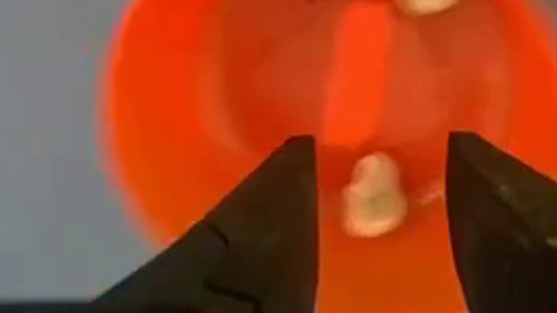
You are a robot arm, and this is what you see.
Q: need width of the small white trinket
Don't use digits.
A: nineteen millimetres
Q: How far is the small white trinket at pixel (373, 195) located from the orange bowl at pixel (340, 117)? Don't use digits.
A: twenty-six millimetres
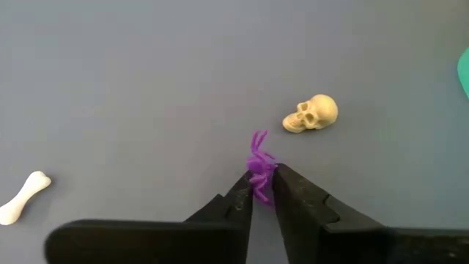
Q: need width of the skull
Don't use digits.
A: thirteen millimetres
Q: How far is the skull at pixel (314, 115) located from the purple trinket at pixel (260, 165)? Don't use digits.
A: twenty-nine millimetres
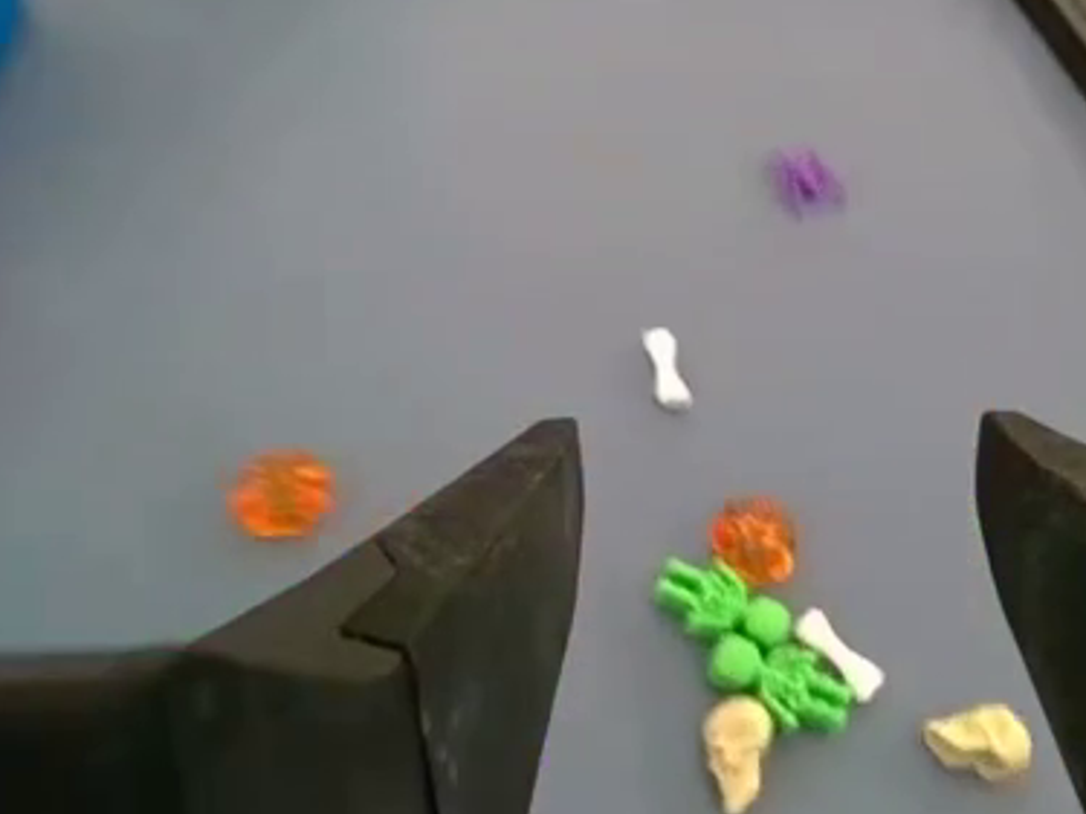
Q: need width of the orange pumpkin
Don't use digits.
A: twenty-seven millimetres
Q: How far is the white bone at pixel (667, 369) located from the orange pumpkin at pixel (279, 491)? Don't use digits.
A: one hundred fifteen millimetres
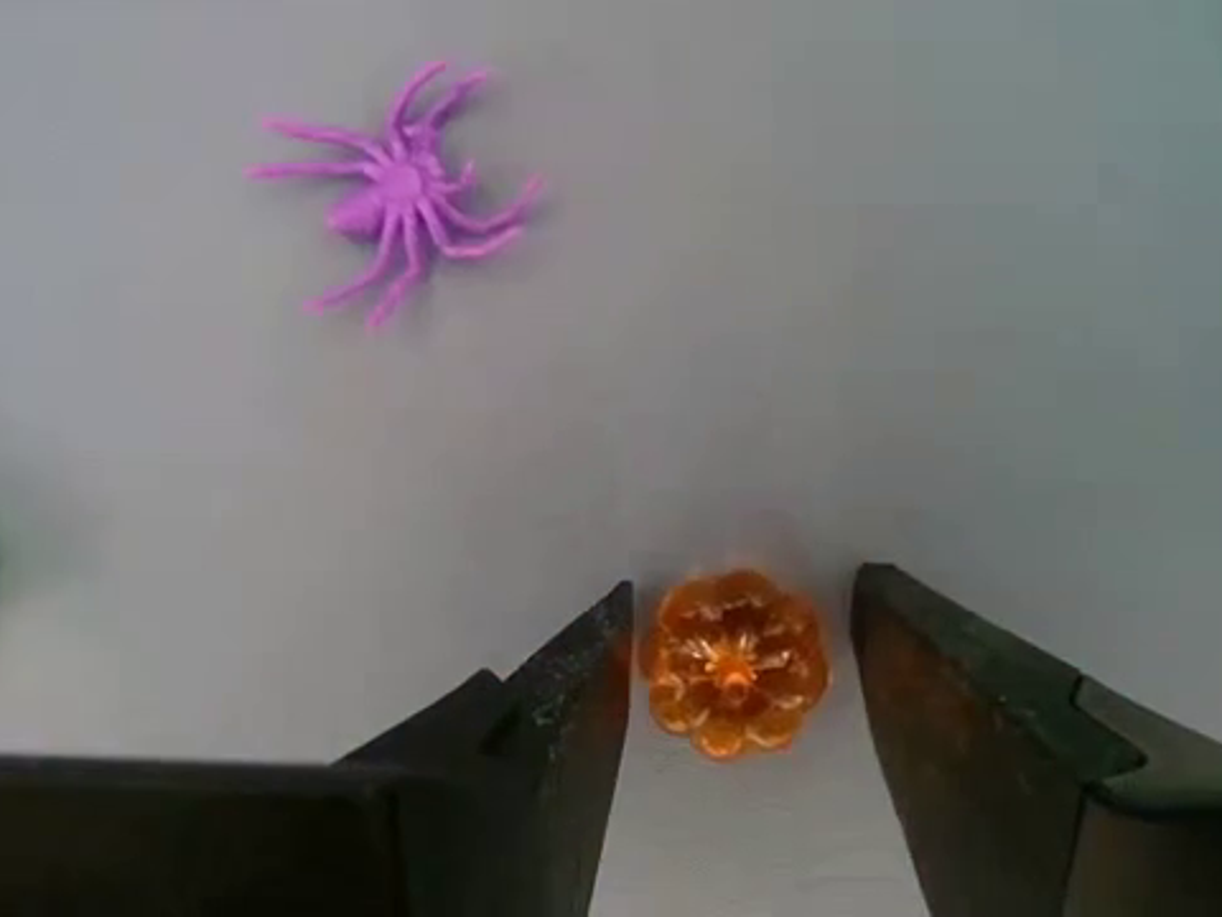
Q: need width of the small orange pumpkin trinket
Don't use digits.
A: twenty-two millimetres
Q: How far is the small orange pumpkin trinket at pixel (731, 666) located from the purple spider at pixel (400, 184)? Don't use digits.
A: sixty-nine millimetres
